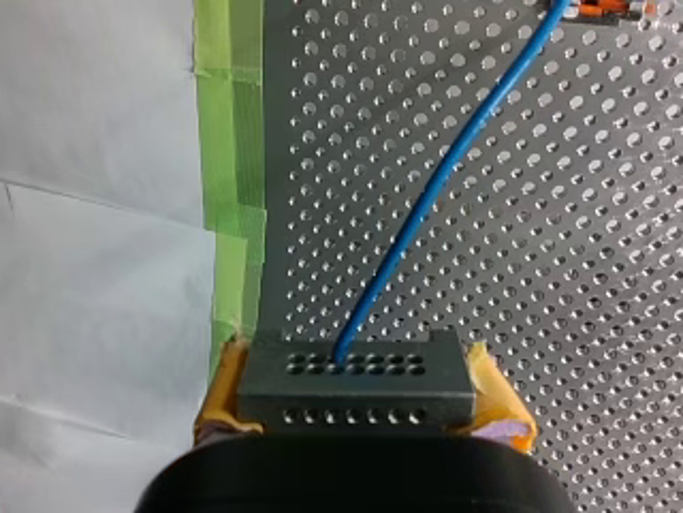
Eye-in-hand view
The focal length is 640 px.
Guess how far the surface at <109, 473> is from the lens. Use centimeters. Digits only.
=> 65
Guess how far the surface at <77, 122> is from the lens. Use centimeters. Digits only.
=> 51
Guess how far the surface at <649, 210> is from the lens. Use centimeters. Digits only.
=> 44
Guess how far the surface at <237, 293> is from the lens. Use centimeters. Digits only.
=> 53
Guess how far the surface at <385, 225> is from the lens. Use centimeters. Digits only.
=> 49
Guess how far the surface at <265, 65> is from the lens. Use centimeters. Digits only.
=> 46
